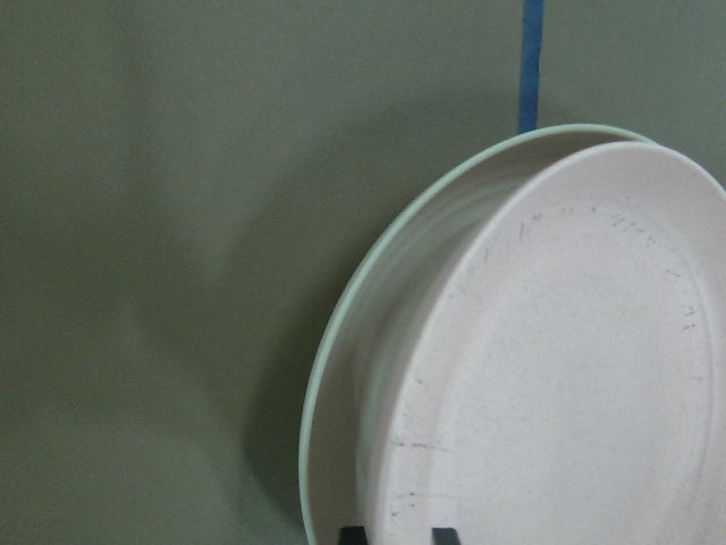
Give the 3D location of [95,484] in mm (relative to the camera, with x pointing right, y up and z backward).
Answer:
(-87, -68, -171)

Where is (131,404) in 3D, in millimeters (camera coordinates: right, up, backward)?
(-76, -42, -172)

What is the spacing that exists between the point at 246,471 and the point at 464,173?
136mm

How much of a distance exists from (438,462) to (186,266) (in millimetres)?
107

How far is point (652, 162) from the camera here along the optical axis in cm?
19.7

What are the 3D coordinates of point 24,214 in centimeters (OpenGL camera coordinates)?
(-9.7, 1.8, -15.0)

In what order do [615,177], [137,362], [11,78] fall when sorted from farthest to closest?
1. [615,177]
2. [137,362]
3. [11,78]

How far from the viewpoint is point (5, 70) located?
0.467 feet

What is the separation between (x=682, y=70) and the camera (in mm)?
247

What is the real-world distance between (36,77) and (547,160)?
17.9 cm

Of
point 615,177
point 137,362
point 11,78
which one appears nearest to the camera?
point 11,78

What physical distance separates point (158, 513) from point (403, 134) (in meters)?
0.159

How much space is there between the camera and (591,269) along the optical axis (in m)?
0.206

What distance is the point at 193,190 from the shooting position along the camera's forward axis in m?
0.168

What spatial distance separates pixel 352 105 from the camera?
0.184 meters

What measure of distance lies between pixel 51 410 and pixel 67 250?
0.050 metres

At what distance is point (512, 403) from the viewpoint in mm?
199

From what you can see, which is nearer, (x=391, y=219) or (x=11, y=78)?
(x=11, y=78)

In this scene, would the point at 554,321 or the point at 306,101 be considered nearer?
the point at 306,101

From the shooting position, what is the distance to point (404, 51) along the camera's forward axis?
188 mm

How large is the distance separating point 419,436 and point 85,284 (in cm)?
11.6

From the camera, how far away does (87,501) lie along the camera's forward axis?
0.562 ft
